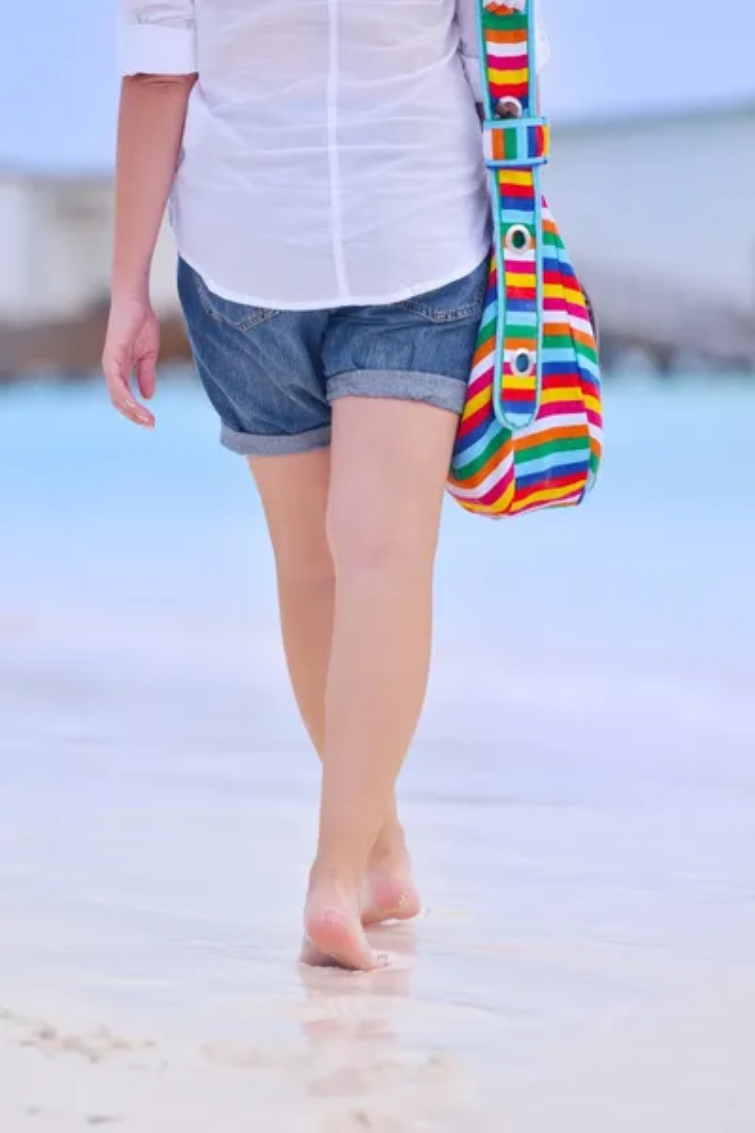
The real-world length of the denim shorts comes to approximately 0.36 m.
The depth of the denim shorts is 4.31 m.
